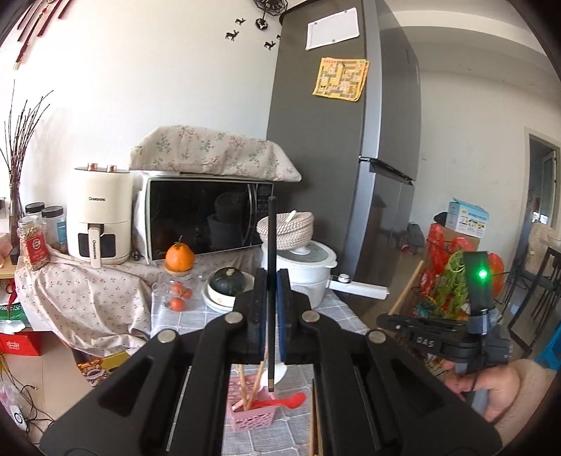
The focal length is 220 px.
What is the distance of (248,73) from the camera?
913 millimetres

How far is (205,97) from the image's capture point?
0.825 meters

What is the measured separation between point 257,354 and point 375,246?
2.983 ft

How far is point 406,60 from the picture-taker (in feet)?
2.494

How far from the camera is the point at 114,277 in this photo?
498 mm

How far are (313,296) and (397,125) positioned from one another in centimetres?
77.2

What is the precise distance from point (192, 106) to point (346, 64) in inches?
26.58

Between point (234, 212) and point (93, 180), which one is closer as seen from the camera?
point (93, 180)

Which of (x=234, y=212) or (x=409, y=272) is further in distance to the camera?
(x=409, y=272)

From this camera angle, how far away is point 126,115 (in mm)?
630

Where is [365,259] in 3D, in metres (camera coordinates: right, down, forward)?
(0.383, 0.156, 0.802)

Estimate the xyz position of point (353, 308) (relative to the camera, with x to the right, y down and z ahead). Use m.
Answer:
(0.388, 0.412, 0.896)

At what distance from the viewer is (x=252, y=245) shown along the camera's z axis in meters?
0.811

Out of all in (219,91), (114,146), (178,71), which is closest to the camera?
(114,146)

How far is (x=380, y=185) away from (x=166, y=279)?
31.18 inches

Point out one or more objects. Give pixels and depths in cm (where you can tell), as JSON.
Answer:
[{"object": "black chopstick", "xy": [271, 253]}, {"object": "pink basket", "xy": [251, 414]}, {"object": "red spoon", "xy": [284, 402], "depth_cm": 22.4}]

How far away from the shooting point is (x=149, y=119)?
702 mm

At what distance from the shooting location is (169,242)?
588 mm
